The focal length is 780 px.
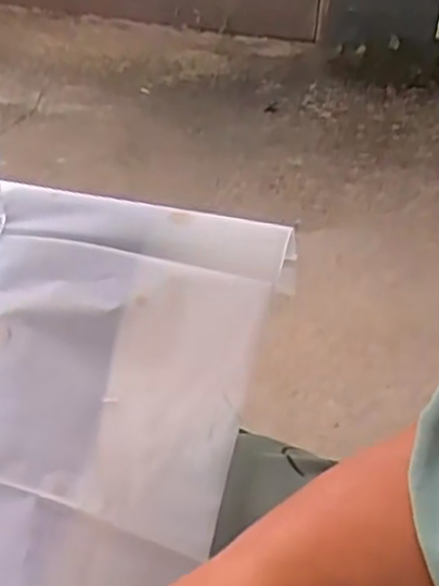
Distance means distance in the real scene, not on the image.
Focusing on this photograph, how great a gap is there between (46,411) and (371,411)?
69.7 centimetres

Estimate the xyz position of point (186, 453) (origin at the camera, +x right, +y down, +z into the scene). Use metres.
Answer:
(-0.016, 0.077, 0.375)

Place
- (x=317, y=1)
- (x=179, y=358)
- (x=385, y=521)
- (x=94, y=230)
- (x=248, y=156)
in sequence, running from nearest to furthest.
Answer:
(x=385, y=521)
(x=179, y=358)
(x=94, y=230)
(x=248, y=156)
(x=317, y=1)

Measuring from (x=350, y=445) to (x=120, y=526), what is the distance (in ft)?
2.263

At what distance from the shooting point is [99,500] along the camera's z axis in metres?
0.340

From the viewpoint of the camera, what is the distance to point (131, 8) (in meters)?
1.718

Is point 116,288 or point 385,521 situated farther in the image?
point 116,288

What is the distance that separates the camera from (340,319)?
110.9cm

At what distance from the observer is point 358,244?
49.00 inches

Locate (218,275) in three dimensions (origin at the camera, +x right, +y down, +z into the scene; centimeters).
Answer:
(-0.1, -1.0, 43.3)

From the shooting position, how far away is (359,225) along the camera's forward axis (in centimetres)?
129.0

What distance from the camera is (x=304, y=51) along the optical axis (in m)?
1.651

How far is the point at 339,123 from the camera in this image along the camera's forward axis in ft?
4.721

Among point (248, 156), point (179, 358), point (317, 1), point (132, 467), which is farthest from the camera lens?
point (317, 1)

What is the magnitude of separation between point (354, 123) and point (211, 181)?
28.2cm

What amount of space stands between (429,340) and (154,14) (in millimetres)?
1010

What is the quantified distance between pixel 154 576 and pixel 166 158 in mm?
1130

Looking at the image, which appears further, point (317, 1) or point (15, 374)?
point (317, 1)

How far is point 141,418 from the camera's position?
1.247 feet

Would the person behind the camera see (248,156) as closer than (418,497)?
No

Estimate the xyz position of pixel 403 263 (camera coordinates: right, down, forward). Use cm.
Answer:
(28.0, -4.6, 121.7)

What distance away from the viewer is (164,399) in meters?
0.391

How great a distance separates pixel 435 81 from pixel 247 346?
129.5 centimetres
